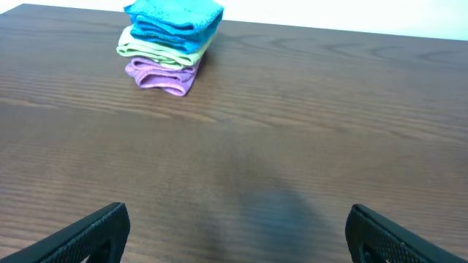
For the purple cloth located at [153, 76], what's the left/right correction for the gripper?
Probably 12.2 cm to the left.
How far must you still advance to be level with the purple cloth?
Roughly 28.1 cm.
